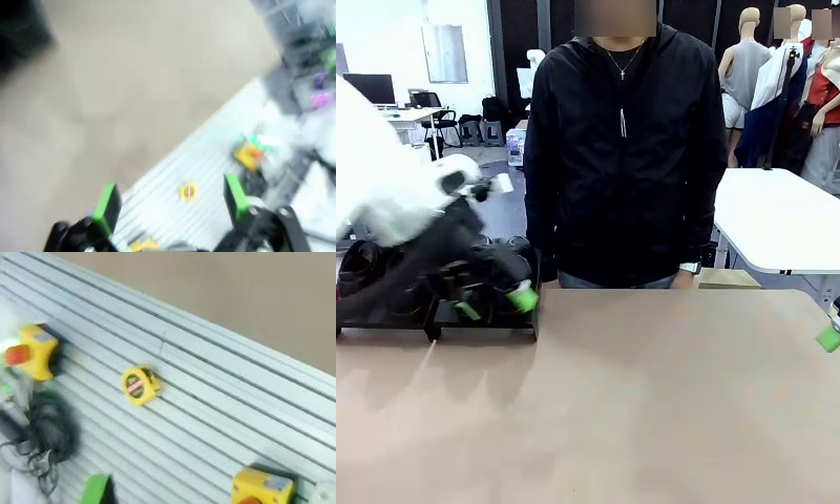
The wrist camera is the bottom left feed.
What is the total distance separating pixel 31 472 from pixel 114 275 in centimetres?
59.9

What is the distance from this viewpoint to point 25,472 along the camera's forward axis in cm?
97.5

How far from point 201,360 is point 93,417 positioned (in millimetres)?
278

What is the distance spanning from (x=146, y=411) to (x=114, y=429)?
9.4 cm

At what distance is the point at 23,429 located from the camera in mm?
949

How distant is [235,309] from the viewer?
1.392 ft

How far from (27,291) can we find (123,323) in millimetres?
275

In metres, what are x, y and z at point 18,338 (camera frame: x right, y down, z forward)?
(-0.307, -0.077, 0.881)

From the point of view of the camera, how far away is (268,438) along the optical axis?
0.593 meters

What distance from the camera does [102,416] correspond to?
0.802 m

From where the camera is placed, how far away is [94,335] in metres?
0.767

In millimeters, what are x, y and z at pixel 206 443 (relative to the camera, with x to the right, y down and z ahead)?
(56, 98, 665)

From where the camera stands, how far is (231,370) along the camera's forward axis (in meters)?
0.607

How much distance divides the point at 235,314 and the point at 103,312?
0.363 metres

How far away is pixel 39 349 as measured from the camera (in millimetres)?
788

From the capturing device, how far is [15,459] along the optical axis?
3.352 feet

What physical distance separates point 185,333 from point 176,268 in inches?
7.60

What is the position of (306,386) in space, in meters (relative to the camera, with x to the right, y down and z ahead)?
(0.172, 0.012, 0.540)
